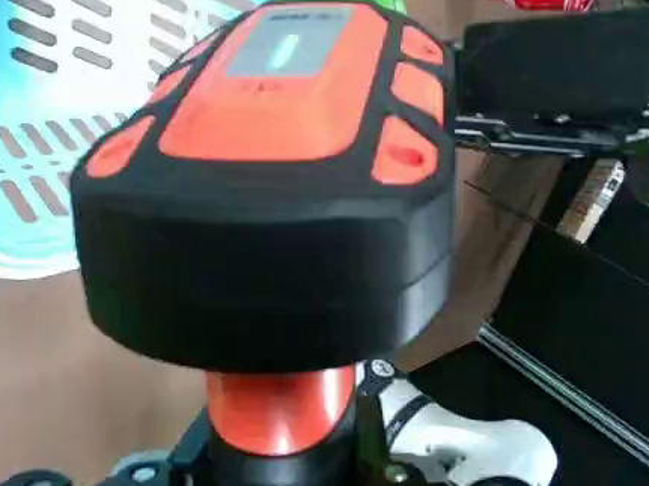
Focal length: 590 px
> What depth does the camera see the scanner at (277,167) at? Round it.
Measured from the camera, the scanner at (277,167) is 9 cm away.
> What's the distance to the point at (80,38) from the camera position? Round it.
Relative to the camera, the point at (80,38) sits at a depth of 47 cm.
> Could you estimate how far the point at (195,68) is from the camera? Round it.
Measured from the camera, the point at (195,68) is 12 cm away.
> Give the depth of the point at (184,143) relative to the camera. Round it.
The estimated depth of the point at (184,143) from the camera is 9 cm.
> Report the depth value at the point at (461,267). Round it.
The depth of the point at (461,267) is 124 cm.
